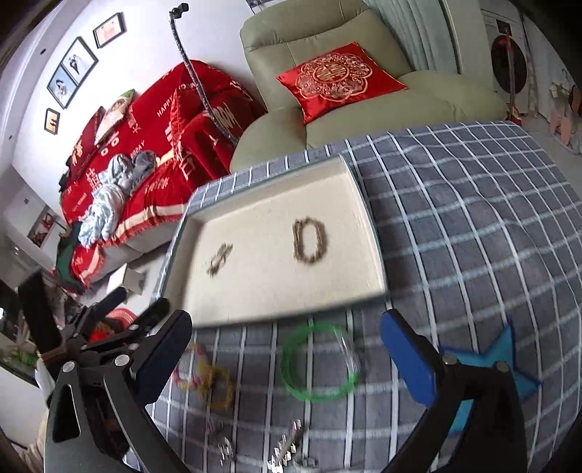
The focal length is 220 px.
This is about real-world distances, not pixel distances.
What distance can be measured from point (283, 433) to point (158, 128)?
67.02 inches

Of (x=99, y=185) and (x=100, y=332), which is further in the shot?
(x=99, y=185)

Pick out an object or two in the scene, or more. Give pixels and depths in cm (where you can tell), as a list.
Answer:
- green plastic bangle [318,364]
- grey checked cloth [473,226]: 18.4 cm

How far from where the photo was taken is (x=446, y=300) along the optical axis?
0.541 ft

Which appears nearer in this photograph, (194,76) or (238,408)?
(238,408)

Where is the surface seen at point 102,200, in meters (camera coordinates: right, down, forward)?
(-1.164, -0.309, 1.051)

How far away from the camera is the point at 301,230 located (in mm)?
285

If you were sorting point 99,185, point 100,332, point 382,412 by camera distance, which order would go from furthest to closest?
1. point 99,185
2. point 100,332
3. point 382,412

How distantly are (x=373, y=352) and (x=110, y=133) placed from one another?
204.2cm

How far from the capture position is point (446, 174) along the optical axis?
9.18 inches

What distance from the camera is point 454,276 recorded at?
0.564 feet

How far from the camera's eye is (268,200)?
35.1 centimetres

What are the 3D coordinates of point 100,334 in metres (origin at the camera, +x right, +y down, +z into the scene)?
(-0.639, 0.299, 0.537)

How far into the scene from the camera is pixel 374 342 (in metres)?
0.178

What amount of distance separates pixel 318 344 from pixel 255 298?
3.71 inches

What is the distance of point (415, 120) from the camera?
464mm

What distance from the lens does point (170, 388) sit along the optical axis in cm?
23.5

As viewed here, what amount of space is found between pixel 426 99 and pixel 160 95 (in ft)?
4.974
